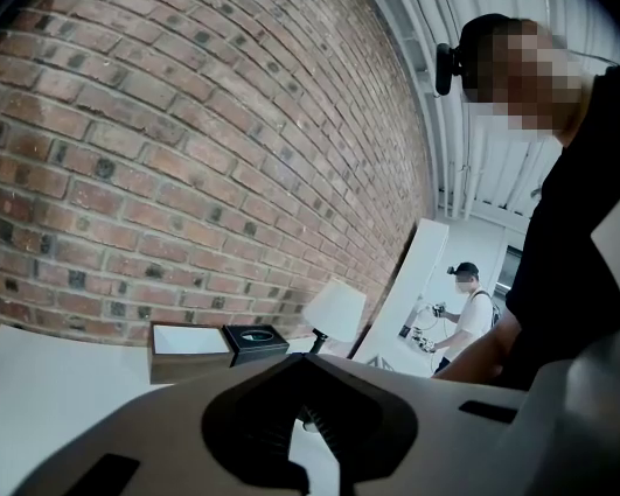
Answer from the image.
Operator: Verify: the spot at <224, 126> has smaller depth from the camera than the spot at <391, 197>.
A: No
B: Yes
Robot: B: Yes
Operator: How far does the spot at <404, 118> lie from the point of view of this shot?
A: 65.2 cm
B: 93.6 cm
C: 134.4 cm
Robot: B: 93.6 cm
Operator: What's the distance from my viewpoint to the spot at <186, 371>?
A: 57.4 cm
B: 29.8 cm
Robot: B: 29.8 cm
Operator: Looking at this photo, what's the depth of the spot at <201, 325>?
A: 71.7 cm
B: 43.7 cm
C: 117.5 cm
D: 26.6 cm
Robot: B: 43.7 cm
